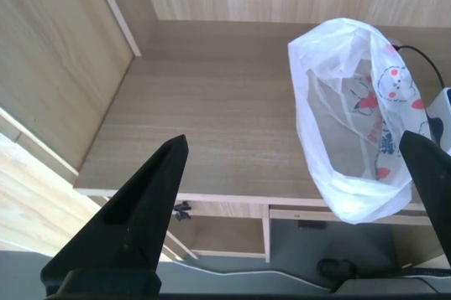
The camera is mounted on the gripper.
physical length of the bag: 0.338 meters
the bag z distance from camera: 0.546 meters
